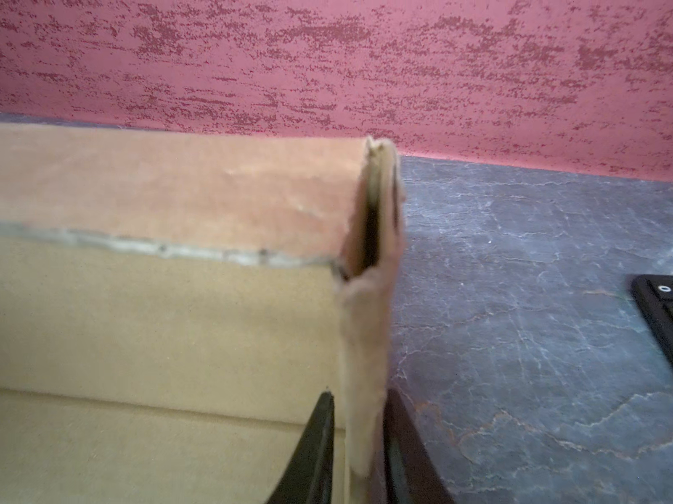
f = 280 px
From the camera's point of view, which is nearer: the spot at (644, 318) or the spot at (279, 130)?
The spot at (644, 318).
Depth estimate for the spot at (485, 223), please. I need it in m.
0.284 m.
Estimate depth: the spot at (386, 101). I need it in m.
0.364 m.
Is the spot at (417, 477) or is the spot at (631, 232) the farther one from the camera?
The spot at (631, 232).
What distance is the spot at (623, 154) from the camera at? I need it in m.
0.337 m.
